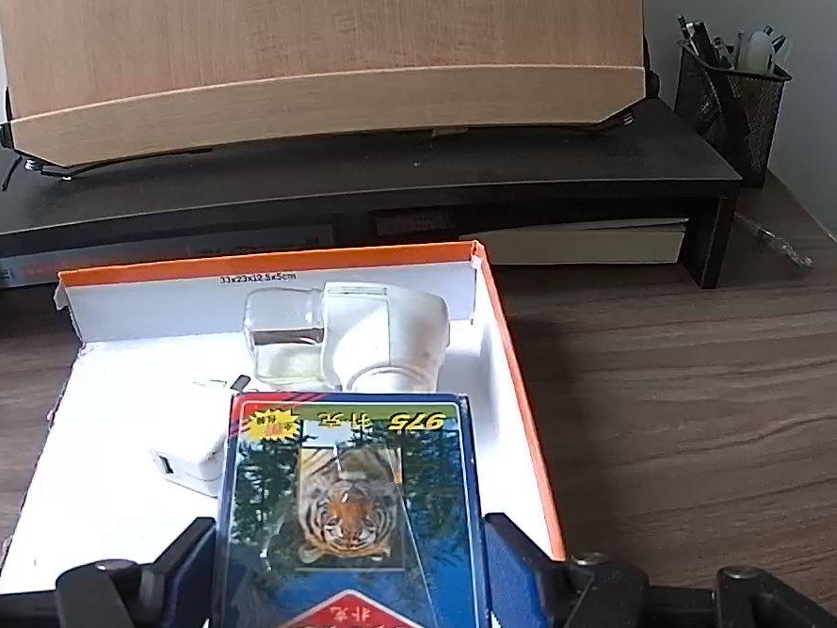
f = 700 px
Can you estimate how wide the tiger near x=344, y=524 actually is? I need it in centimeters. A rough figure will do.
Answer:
2 cm
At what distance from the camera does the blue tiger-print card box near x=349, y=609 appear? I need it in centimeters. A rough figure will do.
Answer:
12 cm
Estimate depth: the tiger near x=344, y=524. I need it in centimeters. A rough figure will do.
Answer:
13 cm
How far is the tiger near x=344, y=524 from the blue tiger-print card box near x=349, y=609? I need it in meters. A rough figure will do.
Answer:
0.02 m
